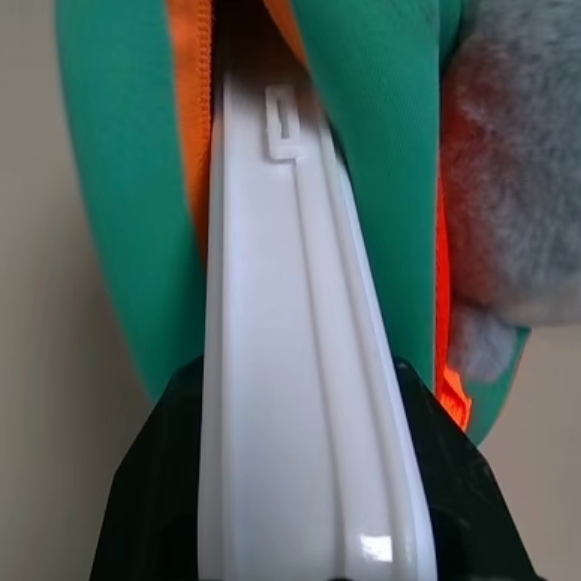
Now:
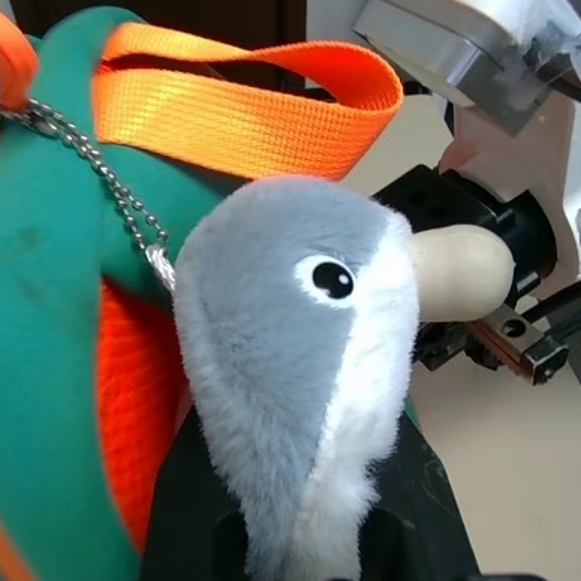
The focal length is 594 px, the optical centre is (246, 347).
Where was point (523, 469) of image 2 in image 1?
[574, 374]
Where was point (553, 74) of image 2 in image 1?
out of view
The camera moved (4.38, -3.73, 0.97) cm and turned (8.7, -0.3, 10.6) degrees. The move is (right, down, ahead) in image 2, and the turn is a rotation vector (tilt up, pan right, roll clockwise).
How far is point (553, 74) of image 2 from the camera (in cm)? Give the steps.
In image 1: out of view, so can't triangulate
Depth ≈ 13.3 cm
